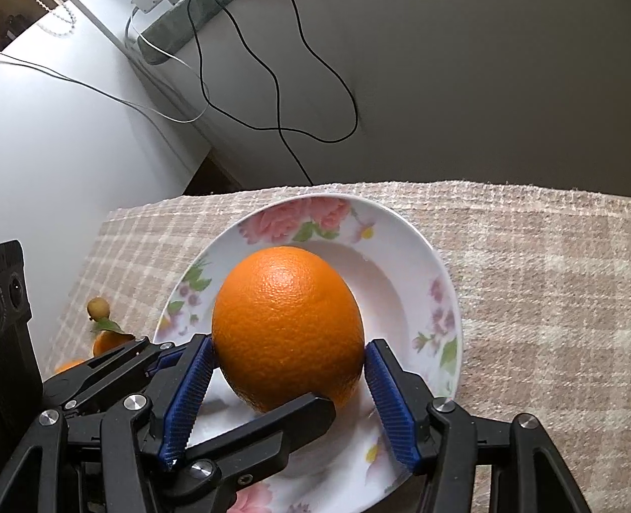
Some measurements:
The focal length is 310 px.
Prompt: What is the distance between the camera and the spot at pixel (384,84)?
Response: 16.1 in

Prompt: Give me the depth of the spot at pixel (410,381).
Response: 3.4 in

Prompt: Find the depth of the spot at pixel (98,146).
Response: 17.4 in

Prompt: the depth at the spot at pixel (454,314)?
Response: 4.3 in

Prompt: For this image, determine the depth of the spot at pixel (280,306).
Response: 3.9 in

